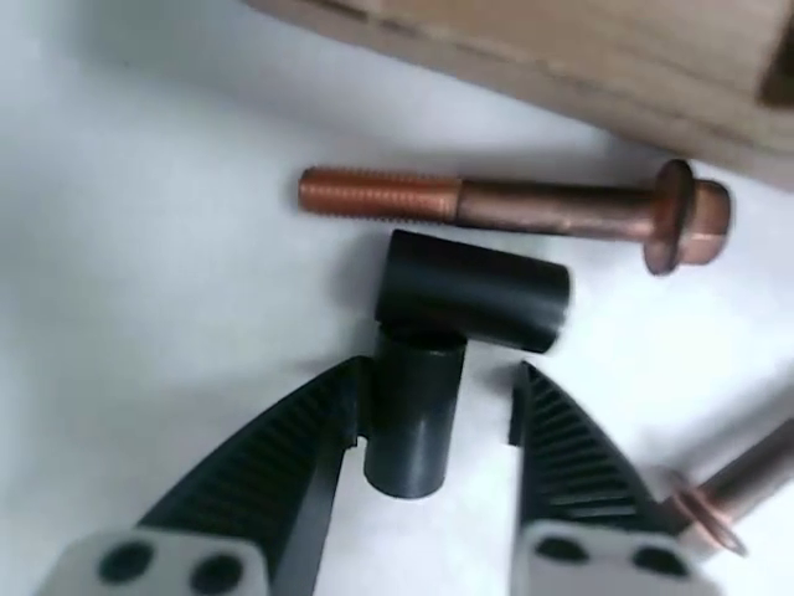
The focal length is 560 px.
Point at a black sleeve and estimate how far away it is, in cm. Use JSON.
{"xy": [413, 428], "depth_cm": 12.8}
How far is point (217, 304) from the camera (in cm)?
12.8
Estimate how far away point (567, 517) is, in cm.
8.5
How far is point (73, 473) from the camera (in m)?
0.143
